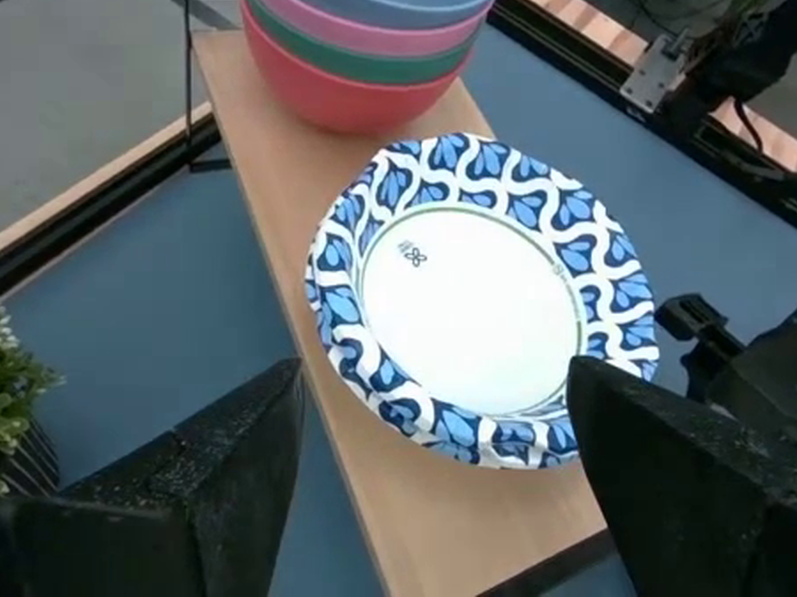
What forward distance along the gripper's pointing direction separates the fingertips from the pink bowl @ (x=349, y=107)? Give it in m. Leave out the unit.
0.248
If I want the jaws centered on the pink bowl @ (x=349, y=107) vertically in the wrist view, how far up or down do I go? Give it in m. Leave out the unit. Use signs: + is down.
-0.038
How far are the gripper fingertips from the top patterned bowl @ (x=475, y=280)? Give it in m. Leave out the unit.
0.218
lateral delta fingertips to the pink bowl @ (x=349, y=107)
Give it in m. Leave out the unit. Use signs: + is right.
-0.031
